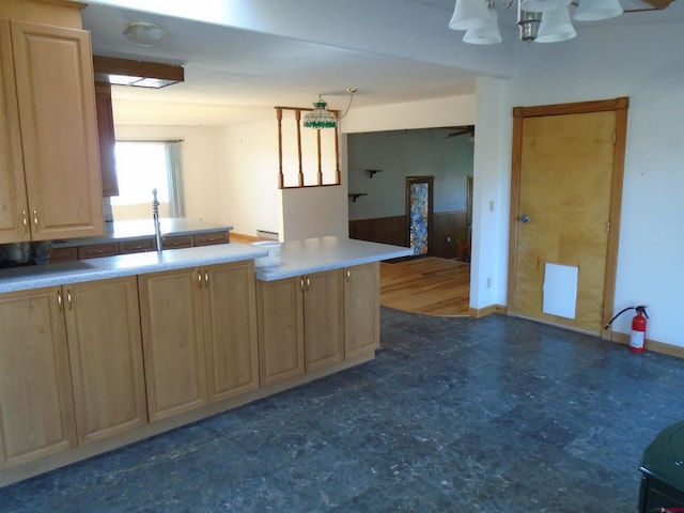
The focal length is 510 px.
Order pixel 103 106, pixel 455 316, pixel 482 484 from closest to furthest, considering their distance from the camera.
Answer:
pixel 482 484
pixel 103 106
pixel 455 316

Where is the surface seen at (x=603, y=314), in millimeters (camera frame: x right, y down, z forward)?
(2252, 502, 4414)

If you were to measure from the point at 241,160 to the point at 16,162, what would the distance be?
7162 millimetres

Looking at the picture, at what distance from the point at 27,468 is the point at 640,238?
14.5 ft

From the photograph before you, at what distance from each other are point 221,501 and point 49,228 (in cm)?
151

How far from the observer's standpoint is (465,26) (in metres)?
1.92

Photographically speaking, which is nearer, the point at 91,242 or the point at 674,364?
the point at 674,364

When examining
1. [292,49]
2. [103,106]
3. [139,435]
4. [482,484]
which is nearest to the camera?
[482,484]

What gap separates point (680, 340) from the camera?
157 inches

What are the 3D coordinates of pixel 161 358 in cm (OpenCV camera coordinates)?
(-99, 56, 282)

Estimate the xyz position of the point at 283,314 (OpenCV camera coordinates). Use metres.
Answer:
(-0.38, 0.38, 3.33)

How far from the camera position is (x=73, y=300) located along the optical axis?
8.13 ft

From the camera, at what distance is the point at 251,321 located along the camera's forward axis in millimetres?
3160

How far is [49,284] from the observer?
2.38 m

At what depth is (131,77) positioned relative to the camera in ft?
12.5

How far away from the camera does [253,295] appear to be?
314 cm

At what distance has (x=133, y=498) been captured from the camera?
92.1 inches

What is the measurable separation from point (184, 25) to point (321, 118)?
2.31 m

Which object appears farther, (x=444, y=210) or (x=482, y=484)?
(x=444, y=210)

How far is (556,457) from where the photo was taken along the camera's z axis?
8.63ft

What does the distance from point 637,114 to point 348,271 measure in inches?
103

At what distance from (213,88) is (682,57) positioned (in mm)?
3977
